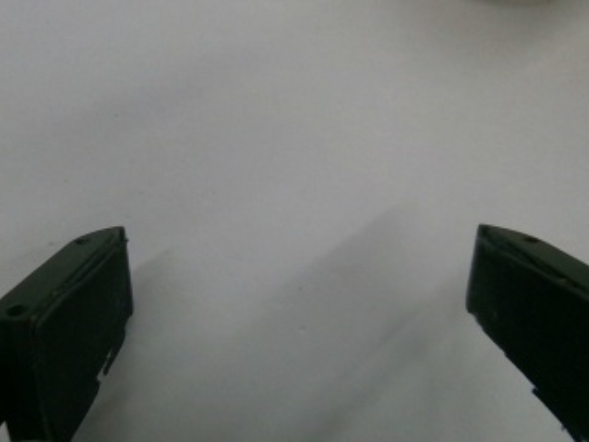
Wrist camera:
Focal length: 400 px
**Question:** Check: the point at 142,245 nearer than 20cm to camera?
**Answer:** Yes.

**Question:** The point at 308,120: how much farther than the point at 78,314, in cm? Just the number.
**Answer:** 7.2

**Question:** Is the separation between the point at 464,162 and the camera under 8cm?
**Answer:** No.

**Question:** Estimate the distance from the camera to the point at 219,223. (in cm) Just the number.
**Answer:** 11.7

